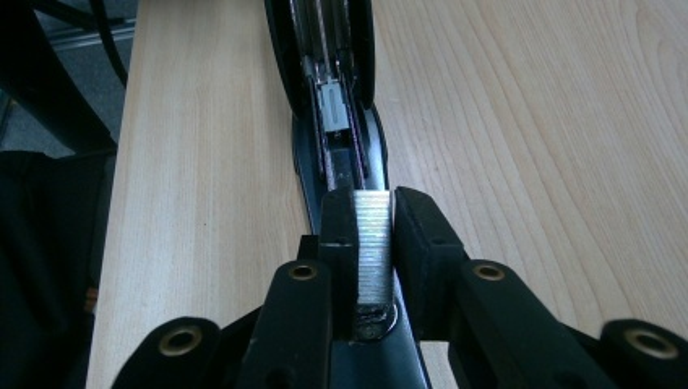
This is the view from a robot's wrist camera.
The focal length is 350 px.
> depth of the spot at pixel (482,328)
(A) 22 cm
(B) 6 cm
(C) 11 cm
B
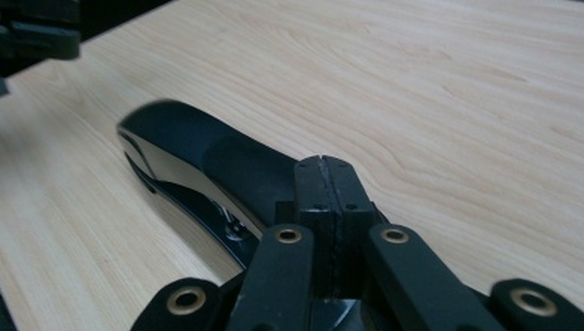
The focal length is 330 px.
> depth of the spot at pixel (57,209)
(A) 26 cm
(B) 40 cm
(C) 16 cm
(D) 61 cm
A
